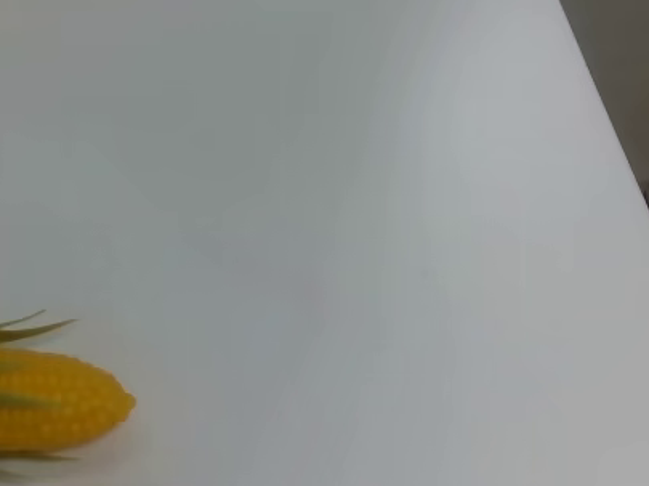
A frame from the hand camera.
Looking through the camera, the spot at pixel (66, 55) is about 18.7 inches away.
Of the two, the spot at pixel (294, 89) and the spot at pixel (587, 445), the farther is the spot at pixel (294, 89).
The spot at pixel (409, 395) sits 14.5 inches from the camera.
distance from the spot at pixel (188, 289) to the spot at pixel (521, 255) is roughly 5.4 inches
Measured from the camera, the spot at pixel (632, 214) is 16.2 inches away.
